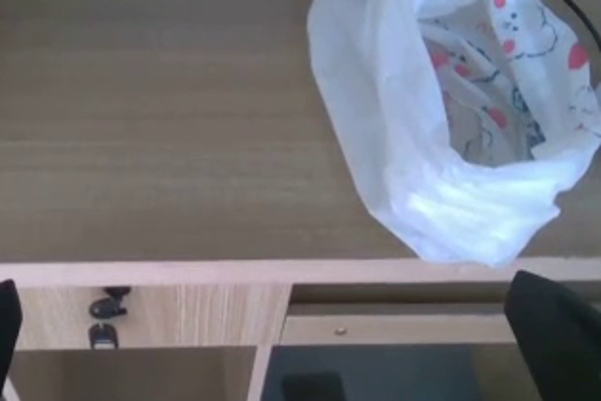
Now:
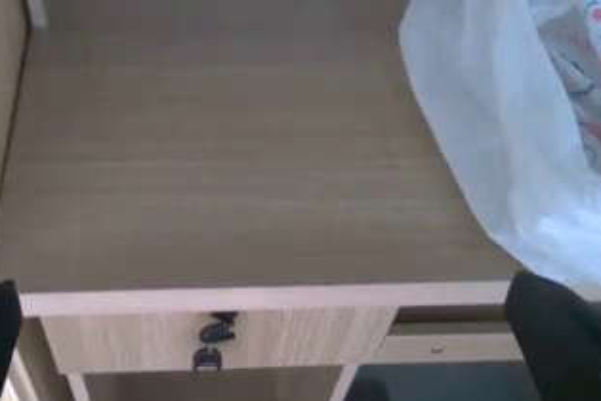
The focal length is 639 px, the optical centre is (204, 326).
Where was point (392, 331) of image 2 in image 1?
[292, 311]
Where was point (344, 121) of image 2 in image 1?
[249, 104]
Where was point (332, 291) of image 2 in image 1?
[215, 266]
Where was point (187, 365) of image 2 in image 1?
[86, 343]
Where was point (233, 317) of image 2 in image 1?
[124, 293]
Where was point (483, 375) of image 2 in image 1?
[438, 369]
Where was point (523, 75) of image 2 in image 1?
[402, 56]
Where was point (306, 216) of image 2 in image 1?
[197, 195]
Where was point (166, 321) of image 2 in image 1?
[62, 297]
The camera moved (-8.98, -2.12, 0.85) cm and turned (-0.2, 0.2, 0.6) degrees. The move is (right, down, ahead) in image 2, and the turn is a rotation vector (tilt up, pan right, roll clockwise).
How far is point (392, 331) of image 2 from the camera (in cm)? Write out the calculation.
Match in image 1: (292, 311)
Lens distortion: small
With the camera's turn undone = (292, 311) rotated by (0.2, -0.2, -0.6) degrees = (290, 308)
Shift in x = 290 − 392 = -102 px
Pixels from centre = 290 − 204 = 86 px
Depth = (focal length × move right − pixels from centre × move ahead) ÷ shift = (639 × (-8.98) − 86 × 0.85) ÷ (-102) = (-5738.22 − 73.1) ÷ (-102) = -5811.32 ÷ (-102) = 57.0 cm
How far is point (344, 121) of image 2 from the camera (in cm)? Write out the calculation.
Match in image 1: (249, 104)
Lens distortion: small
With the camera's turn undone = (249, 104) rotated by (0.2, -0.2, -0.6) degrees = (244, 101)
Shift in x = 244 − 344 = -100 px
Pixels from centre = 244 − 204 = 40 px
Depth = (focal length × move right − pixels from centre × move ahead) ÷ shift = (639 × (-8.98) − 40 × 0.85) ÷ (-100) = (-5738.22 − 34) ÷ (-100) = -5772.22 ÷ (-100) = 57.7 cm
